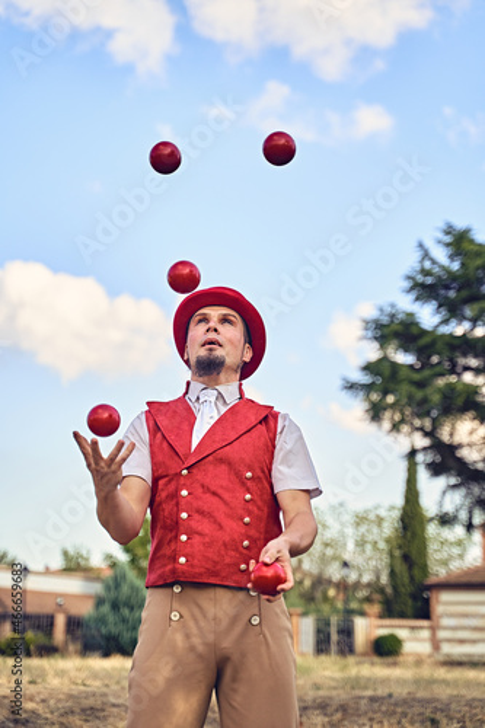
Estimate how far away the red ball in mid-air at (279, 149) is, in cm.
423.4
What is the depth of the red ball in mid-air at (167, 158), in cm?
428.5
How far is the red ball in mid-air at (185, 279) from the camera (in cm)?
400.4
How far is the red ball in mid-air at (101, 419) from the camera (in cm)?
301.6
